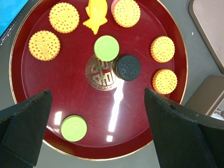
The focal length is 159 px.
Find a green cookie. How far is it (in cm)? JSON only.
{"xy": [74, 128], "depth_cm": 26.9}
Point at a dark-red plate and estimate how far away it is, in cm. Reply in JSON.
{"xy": [65, 96], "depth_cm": 27.2}
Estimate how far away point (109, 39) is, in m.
0.271
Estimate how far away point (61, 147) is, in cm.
25.8
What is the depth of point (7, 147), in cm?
7.3
